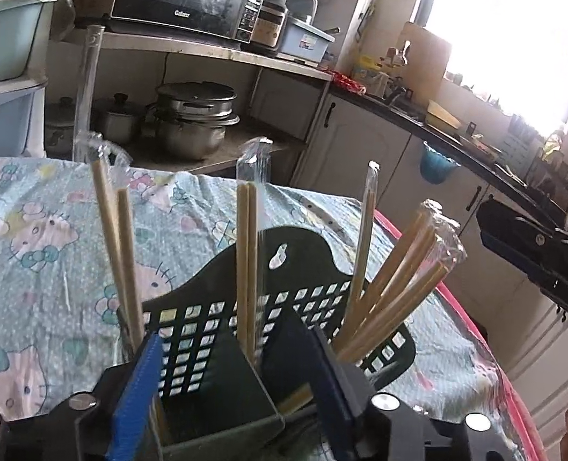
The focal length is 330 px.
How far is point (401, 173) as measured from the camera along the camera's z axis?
141.7 centimetres

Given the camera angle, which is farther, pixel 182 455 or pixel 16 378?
pixel 16 378

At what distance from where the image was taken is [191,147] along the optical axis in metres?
0.892

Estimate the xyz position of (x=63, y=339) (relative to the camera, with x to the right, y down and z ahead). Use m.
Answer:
(-0.181, 0.089, 0.220)

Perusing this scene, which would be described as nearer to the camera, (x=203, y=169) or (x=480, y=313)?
(x=203, y=169)

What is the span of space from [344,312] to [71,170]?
43.8 centimetres

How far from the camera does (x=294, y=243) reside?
0.183 meters

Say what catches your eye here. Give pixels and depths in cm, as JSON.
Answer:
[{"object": "cartoon-print tablecloth", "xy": [14, 294], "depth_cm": 22.8}, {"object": "dark holder", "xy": [229, 343], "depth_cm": 17.9}]

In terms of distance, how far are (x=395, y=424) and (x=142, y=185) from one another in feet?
1.567

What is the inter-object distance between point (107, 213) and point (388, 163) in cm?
145.4

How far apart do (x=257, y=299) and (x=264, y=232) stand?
0.121ft

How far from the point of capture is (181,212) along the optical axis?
436 millimetres

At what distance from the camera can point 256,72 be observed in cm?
153.7

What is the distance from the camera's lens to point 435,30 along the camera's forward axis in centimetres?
162.4

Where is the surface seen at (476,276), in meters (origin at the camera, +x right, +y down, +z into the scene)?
(0.931, 0.190, 1.382)

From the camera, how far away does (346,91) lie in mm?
1406

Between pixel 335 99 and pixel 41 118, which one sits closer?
pixel 41 118

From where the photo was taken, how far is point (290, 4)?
3.850 feet
